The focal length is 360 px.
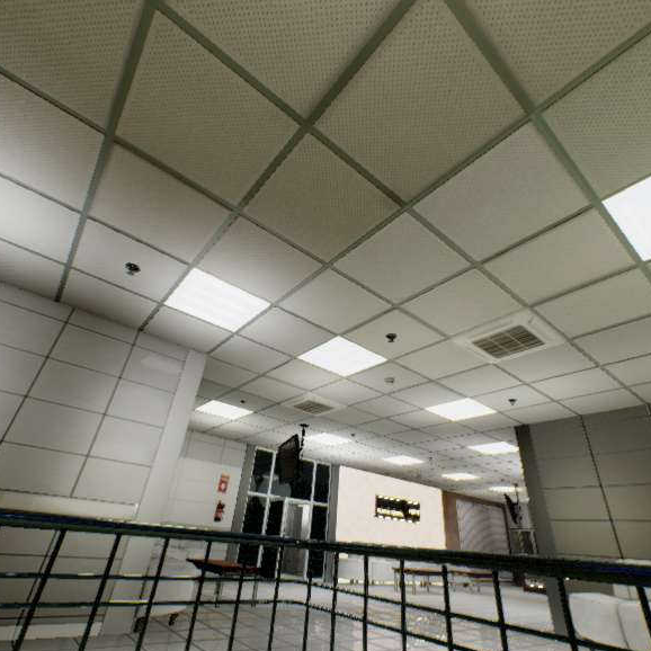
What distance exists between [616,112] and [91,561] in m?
6.05

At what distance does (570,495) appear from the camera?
20.7ft

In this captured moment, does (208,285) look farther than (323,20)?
Yes

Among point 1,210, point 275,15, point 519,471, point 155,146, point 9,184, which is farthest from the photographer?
point 519,471

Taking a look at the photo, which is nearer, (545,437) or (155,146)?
(155,146)

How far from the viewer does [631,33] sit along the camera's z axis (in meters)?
1.79

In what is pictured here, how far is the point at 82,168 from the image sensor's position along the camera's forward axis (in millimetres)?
2805

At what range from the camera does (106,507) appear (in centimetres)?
420

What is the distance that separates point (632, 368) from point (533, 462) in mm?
2865

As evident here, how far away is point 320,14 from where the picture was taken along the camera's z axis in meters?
1.83

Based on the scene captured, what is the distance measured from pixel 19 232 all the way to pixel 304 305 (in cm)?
290

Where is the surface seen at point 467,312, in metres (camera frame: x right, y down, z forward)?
(1.62, -0.15, 4.06)

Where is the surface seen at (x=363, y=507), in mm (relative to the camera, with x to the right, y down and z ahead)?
(1325, 6322, 12737)

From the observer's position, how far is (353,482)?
42.1 feet

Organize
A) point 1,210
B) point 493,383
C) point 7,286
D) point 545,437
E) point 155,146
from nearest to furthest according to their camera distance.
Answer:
point 155,146
point 1,210
point 7,286
point 493,383
point 545,437

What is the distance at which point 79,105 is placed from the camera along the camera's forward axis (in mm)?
2368

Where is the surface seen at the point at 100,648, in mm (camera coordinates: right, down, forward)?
(-2060, 2956, 3424)

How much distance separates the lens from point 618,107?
2092 millimetres

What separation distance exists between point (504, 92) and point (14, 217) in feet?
13.6

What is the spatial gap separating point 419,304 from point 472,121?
2.07 m

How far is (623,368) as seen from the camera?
492 cm

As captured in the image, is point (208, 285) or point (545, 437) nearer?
point (208, 285)

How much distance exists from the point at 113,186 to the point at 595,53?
11.0ft
